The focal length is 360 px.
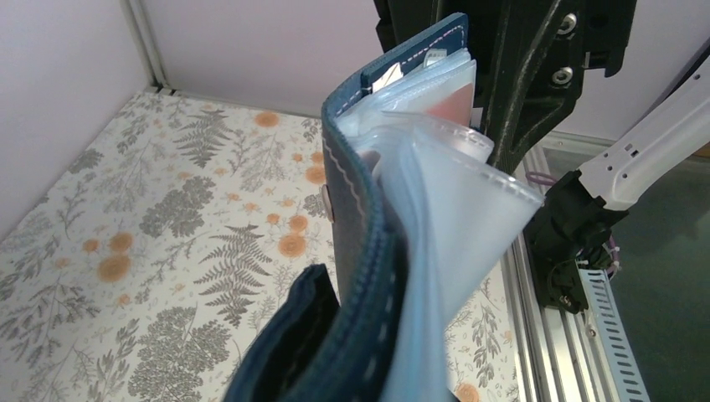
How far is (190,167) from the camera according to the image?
1.993 ft

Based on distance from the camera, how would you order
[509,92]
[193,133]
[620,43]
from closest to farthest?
[509,92] → [620,43] → [193,133]

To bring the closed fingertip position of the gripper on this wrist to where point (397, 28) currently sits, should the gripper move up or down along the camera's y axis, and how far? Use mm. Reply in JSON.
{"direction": "up", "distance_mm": 100}

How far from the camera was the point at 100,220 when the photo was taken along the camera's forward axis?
0.524 metres

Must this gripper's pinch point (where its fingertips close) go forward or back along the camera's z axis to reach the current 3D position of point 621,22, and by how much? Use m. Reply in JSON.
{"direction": "forward", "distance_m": 0.045}

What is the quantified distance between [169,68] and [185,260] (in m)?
0.467

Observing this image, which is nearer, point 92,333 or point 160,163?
point 92,333

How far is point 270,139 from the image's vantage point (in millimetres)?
672

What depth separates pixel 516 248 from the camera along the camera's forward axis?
1.884ft

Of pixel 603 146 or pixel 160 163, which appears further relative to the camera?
pixel 603 146

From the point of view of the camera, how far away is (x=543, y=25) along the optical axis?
110 millimetres

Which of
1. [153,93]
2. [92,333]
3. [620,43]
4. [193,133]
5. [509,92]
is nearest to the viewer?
[509,92]

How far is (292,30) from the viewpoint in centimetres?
67.1

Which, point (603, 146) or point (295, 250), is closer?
point (295, 250)

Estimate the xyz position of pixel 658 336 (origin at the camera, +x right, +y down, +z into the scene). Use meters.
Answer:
(0.421, 0.190, 0.500)

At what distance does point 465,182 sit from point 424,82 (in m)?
0.035

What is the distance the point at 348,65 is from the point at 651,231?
0.623 metres

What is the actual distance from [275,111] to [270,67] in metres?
0.089

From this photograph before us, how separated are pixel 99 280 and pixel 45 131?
25.2 centimetres

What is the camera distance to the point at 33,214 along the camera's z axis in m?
0.519

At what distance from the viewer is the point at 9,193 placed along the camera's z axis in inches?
19.51

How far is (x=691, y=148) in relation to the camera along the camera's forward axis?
37.1 centimetres

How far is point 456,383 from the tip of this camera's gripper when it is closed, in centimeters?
40.9

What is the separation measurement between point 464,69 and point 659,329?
0.612 meters

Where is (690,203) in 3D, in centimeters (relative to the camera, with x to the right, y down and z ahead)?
(62.8, 0.6, 67.5)

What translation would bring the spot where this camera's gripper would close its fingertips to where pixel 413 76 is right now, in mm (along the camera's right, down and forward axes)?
(13, -66, -3)

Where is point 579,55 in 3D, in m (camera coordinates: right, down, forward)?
(0.085, -0.055, 0.137)
